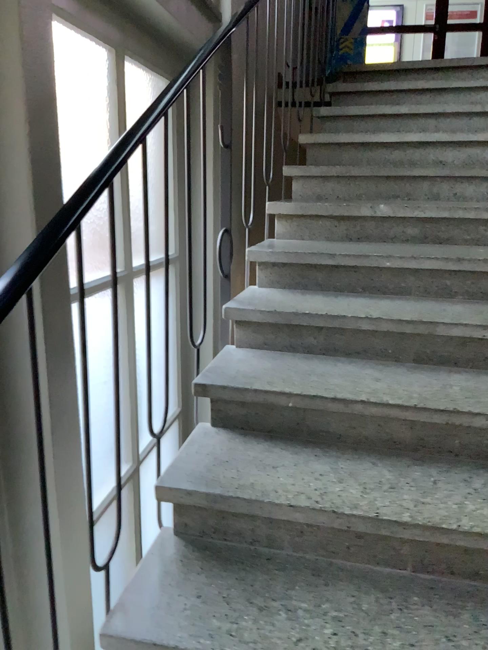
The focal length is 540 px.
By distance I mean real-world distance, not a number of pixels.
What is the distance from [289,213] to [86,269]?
3.70 feet

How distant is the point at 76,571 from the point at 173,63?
197cm

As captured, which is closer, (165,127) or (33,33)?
(33,33)

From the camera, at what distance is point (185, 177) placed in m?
2.73

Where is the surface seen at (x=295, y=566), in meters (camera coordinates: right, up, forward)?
(0.13, -0.61, 1.33)

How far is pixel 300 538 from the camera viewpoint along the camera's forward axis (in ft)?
4.50

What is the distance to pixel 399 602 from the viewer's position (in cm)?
123

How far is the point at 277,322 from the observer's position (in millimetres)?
1888

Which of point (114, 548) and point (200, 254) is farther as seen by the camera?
point (200, 254)

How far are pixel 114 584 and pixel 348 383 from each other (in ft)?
3.09

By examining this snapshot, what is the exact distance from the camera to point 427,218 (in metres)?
2.31

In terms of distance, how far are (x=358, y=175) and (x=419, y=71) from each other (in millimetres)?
1260

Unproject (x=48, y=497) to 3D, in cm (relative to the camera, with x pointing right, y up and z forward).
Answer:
(-45, -42, 126)

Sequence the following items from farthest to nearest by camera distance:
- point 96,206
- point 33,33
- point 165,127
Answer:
point 165,127, point 96,206, point 33,33

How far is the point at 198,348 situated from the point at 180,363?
14 centimetres

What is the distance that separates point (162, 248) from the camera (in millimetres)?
2490

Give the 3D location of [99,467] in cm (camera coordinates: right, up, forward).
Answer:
(-41, -43, 155)

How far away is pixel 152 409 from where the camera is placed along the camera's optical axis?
249cm

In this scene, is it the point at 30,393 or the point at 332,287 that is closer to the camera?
the point at 30,393

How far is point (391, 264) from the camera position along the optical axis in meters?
2.09

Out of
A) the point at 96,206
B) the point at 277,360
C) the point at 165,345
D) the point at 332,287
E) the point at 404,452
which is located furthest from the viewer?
the point at 165,345

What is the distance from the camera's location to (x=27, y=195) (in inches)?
48.7

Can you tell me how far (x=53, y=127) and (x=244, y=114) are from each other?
1.11m
